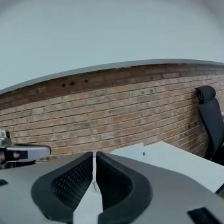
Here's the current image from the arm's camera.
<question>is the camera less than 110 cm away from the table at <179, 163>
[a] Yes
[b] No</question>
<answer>a</answer>
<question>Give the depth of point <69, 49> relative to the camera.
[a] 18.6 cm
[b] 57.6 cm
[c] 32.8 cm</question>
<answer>b</answer>
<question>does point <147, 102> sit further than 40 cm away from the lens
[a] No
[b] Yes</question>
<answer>b</answer>
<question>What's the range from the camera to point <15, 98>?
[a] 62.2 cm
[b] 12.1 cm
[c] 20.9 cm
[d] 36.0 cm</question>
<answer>a</answer>
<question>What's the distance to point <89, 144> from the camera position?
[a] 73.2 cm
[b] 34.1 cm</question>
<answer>a</answer>
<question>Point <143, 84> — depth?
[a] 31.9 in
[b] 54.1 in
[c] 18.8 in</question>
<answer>a</answer>
